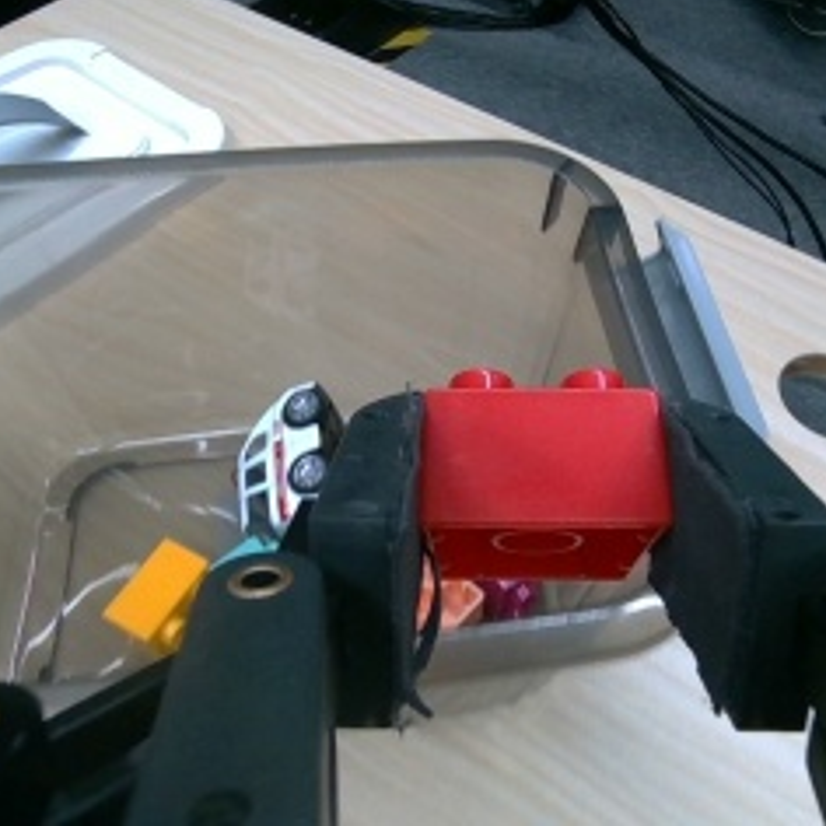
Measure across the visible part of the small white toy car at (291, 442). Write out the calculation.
Real span: about 5.7 cm
Endpoints: (255, 533), (314, 387)
Span in the image = sqrt((314 - 255)^2 + (533 - 387)^2) = 157 px
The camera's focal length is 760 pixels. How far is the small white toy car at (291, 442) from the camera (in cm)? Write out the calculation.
Distance = focal length * real span / span in the image = 760 * 5.7 / 157 = 27.6 cm
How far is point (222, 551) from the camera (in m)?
0.296
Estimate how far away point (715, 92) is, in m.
1.595
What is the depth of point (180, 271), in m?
0.260
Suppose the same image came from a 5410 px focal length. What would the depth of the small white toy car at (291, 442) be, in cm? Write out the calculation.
Distance = focal length * real span / span in the image = 5410 * 5.7 / 157 = 196.4 cm
